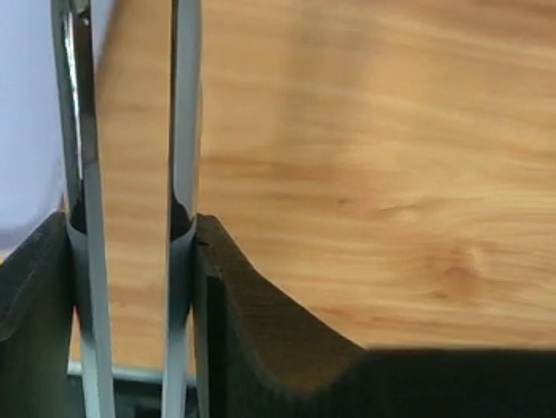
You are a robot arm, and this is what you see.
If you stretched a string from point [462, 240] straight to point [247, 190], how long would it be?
Point [247, 190] lies at a distance from point [462, 240] of about 104 millimeters.
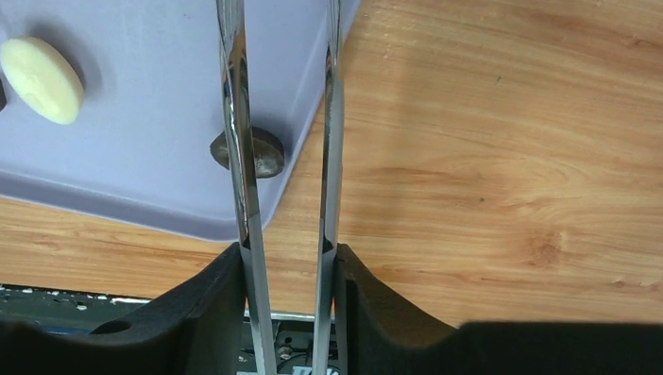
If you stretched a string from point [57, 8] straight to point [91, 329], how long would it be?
Point [91, 329] lies at a distance from point [57, 8] of about 296 millimeters.
